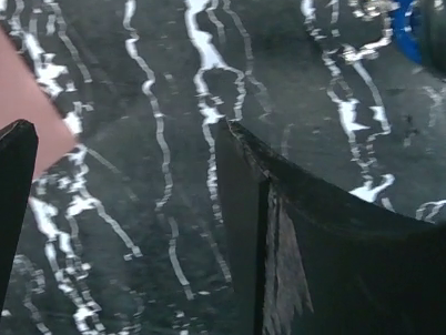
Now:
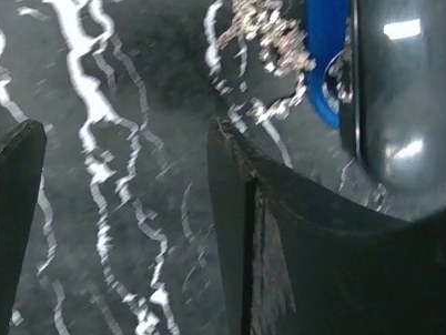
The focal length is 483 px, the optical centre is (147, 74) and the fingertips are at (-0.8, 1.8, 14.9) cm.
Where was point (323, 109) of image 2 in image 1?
[409, 48]
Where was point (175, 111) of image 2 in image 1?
[276, 57]
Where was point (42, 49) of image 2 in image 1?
[165, 9]
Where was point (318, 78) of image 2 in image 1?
[402, 19]
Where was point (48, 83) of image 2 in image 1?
[169, 38]
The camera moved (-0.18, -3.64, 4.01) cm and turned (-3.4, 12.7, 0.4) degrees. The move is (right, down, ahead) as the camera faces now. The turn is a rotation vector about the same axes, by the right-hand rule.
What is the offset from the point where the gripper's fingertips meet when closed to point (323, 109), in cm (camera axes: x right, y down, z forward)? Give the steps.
Same point in image 1: (409, 48)
Lens distortion: small
With the camera's turn undone = (409, 48) rotated by (3.4, -12.7, -0.4) degrees = (284, 21)
Disparity in y = 21 - 109 = -88 px
Pixels from centre = 21 - 74 = -53 px
Depth = (focal length * move down - pixels from centre * move ahead) / disparity = (483 * (-3.64) - (-53) * 4.01) / (-88) = (-1758.12 - (-212.53)) / (-88) = -1545.59 / (-88) = 17.6 cm
Right of the camera = (x - centre x) * depth / focal length = (323 - 147) * 17.6 / 483 = 6.4 cm
Down from the camera = (y - centre y) * depth / focal length = (109 - 74) * 17.6 / 483 = 1.3 cm
Offset = (right, down, depth) - fingertips = (6.4, 1.3, 17.6) - (-0.8, 1.8, 14.9) = (7.2, -0.5, 2.7) cm
Between the fingers? no
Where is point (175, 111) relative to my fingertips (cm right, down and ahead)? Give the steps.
Same point in image 1: (276, 57)
Lens distortion: small
With the camera's turn undone = (276, 57) rotated by (3.4, -12.7, -0.4) degrees = (166, 29)
Disparity in y = 29 - 111 = -82 px
Pixels from centre = 29 - 74 = -45 px
Depth = (focal length * move down - pixels from centre * move ahead) / disparity = (483 * (-3.64) - (-45) * 4.01) / (-82) = (-1758.12 - (-180.45)) / (-82) = -1577.67 / (-82) = 19.2 cm
Right of the camera = (x - centre x) * depth / focal length = (175 - 147) * 19.2 / 483 = 1.1 cm
Down from the camera = (y - centre y) * depth / focal length = (111 - 74) * 19.2 / 483 = 1.5 cm
Offset = (right, down, depth) - fingertips = (1.1, 1.5, 19.2) - (-0.8, 1.8, 14.9) = (1.9, -0.3, 4.3) cm
Between the fingers? no
